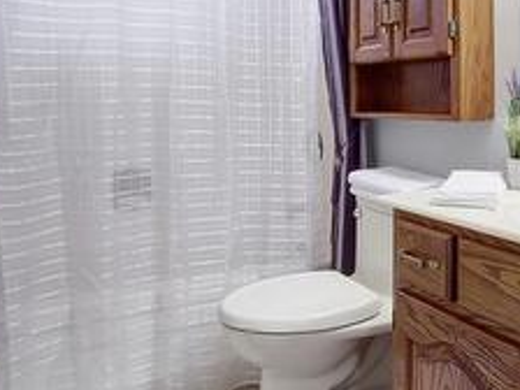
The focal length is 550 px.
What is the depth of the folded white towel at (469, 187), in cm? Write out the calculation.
Edges: (437, 188), (506, 191)
Real size ≈ 16.6 cm
Apparent size = sqrt((506 - 437)^2 + (191 - 188)^2) = 69 px
Depth = focal length * real size / apparent size = 550 * 16.6 / 69 = 132.3 cm
